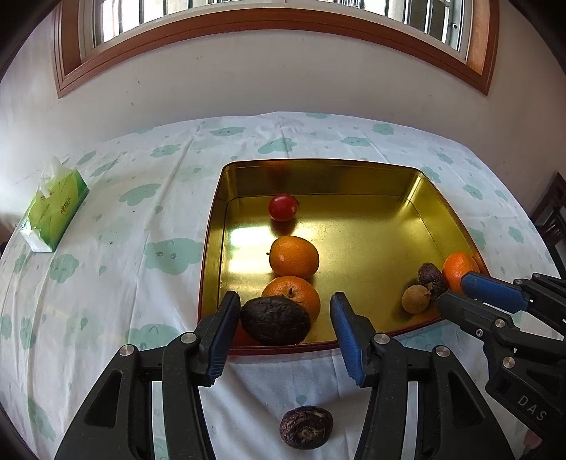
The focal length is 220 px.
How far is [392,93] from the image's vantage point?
0.48 meters

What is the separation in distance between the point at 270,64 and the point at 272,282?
556 millimetres

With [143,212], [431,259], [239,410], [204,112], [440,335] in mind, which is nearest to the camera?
[239,410]

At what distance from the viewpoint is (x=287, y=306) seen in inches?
4.42

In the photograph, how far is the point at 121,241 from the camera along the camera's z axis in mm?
200

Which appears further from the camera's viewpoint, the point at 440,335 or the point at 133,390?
the point at 440,335

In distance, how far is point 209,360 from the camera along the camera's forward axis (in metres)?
0.07

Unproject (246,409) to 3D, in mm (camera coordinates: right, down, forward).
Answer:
(-27, 117, 115)

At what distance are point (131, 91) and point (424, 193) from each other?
29.60 inches

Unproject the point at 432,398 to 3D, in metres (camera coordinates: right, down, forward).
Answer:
(0.049, 0.053, 0.045)

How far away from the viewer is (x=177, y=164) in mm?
296

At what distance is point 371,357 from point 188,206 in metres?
0.24

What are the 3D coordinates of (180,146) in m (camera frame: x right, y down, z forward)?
(-0.189, -0.168, 0.335)

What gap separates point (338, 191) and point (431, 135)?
0.46 m

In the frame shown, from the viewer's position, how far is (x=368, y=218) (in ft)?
0.77

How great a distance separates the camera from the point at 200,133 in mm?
368

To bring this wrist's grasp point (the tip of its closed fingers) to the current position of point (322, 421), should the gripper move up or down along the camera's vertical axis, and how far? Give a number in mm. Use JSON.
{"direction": "down", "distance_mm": 75}

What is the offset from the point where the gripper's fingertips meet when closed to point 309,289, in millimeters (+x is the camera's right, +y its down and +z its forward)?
(17, -1, 15)

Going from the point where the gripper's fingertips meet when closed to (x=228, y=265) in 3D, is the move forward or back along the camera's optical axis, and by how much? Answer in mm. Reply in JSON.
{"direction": "forward", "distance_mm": 59}

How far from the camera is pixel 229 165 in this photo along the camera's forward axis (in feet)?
0.67

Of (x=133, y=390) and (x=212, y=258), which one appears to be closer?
(x=133, y=390)

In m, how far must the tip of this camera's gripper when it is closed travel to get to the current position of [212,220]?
0.08

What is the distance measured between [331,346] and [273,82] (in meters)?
0.59

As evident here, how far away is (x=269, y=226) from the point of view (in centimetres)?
22.0

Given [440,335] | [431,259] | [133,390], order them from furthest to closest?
[431,259] → [440,335] → [133,390]

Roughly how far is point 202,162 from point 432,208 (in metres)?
0.32

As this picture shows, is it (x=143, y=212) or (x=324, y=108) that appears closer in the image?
(x=143, y=212)
